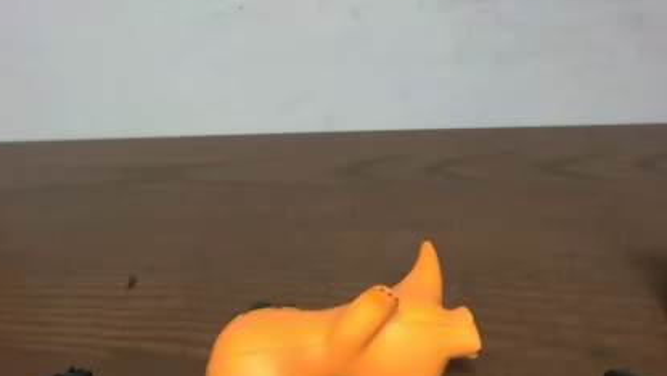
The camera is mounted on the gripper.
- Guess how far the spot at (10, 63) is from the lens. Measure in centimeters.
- 60.8cm
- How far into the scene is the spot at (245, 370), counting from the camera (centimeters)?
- 23.8cm
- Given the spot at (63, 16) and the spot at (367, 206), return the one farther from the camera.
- the spot at (63, 16)
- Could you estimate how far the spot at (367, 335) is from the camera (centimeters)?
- 24.3cm
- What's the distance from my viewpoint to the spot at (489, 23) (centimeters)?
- 54.8cm
